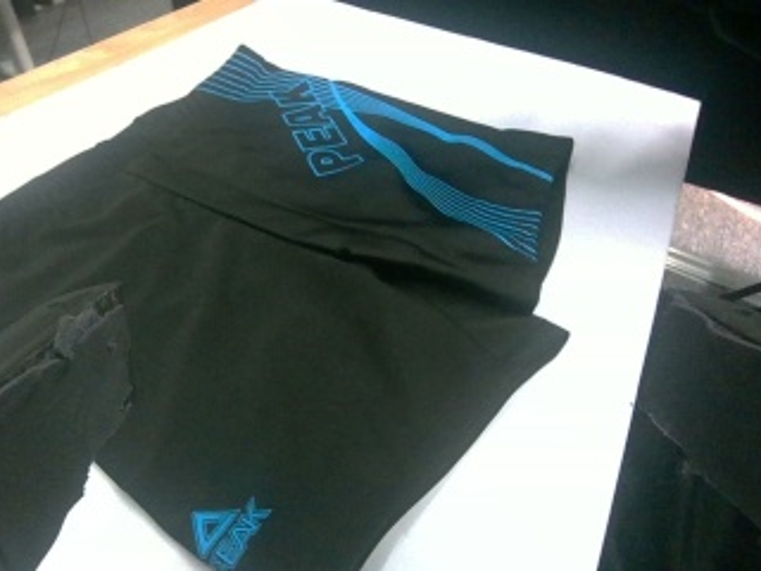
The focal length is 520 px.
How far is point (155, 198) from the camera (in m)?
0.348
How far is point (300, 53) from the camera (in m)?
0.528
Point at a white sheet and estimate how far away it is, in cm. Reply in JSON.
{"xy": [514, 512], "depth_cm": 22.6}
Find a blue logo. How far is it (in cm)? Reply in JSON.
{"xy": [227, 529], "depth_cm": 20.8}
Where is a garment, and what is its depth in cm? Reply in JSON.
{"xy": [317, 222], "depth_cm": 33.7}
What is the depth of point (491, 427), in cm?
25.4
